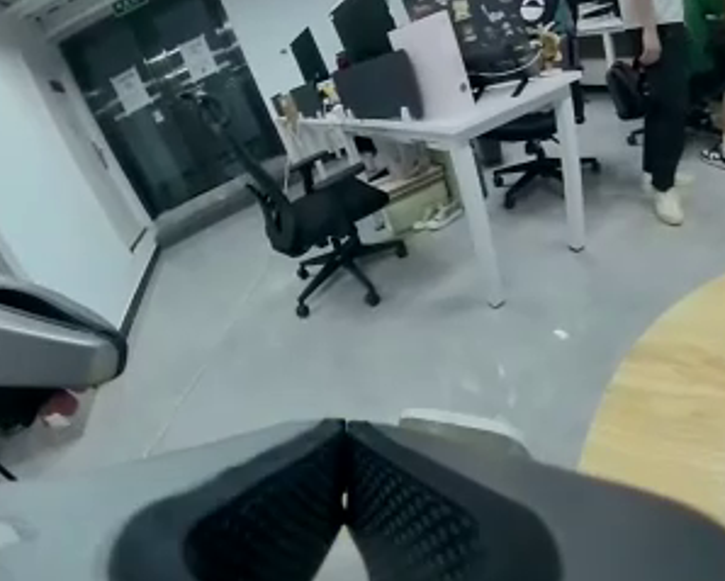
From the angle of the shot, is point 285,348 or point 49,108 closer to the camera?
point 285,348

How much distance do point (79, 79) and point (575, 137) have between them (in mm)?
4675

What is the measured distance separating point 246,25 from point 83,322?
4.48m

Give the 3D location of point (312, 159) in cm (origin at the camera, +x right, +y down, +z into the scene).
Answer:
(-27.0, -71.5, 190.0)

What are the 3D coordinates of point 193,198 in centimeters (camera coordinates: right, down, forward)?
(-203.2, -108.2, 404.3)

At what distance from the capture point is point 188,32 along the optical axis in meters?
3.22

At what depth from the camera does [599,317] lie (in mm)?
1217

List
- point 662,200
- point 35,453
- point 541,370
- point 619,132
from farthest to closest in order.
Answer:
point 619,132
point 35,453
point 662,200
point 541,370

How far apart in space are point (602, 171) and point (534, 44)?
1.33m

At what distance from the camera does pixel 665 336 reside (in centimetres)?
31.7

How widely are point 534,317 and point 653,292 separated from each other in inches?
18.24

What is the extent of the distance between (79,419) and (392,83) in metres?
2.27

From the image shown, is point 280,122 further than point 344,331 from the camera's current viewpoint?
Yes

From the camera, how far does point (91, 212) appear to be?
2540mm

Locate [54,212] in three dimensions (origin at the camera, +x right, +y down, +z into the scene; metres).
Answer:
(-2.115, -0.480, 2.015)

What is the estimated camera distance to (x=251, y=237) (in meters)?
3.09

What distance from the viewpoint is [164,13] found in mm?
3033

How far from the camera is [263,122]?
3.96 m

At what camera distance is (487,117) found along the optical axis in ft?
3.37

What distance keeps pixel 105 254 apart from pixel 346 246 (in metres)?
2.02

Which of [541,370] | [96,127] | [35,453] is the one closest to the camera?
[541,370]

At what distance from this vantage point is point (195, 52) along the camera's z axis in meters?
3.35

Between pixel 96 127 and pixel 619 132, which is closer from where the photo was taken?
pixel 619 132
